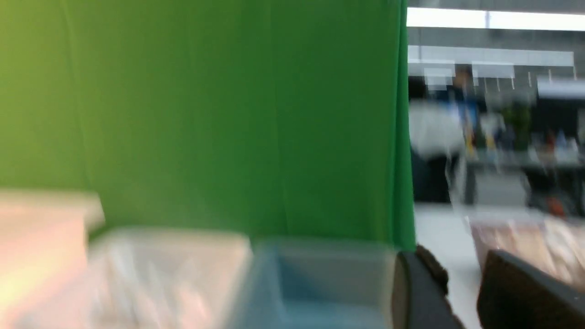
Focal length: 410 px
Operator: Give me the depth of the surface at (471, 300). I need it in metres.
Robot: 0.740 metres
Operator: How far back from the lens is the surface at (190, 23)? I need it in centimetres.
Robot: 60.3 centimetres
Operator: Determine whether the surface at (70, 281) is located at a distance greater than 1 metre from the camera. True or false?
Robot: false
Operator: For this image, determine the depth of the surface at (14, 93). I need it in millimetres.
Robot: 657 millimetres
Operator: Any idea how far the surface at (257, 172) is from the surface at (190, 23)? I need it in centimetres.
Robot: 24.3 centimetres
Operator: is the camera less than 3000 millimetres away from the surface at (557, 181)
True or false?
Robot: true
